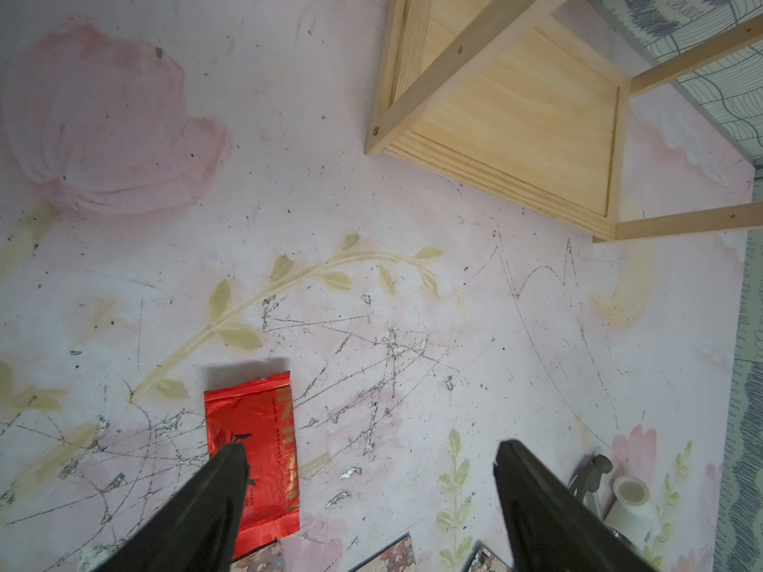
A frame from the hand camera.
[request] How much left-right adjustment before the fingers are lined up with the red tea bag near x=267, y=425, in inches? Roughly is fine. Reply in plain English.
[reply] The side-to-side move that centers the gripper on the red tea bag near x=267, y=425 is 3 inches left.
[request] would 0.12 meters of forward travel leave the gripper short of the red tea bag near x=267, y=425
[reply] no
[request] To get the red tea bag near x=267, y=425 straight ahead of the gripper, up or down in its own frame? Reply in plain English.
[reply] In the end effector's frame, the vertical direction toward the red tea bag near x=267, y=425 is down.
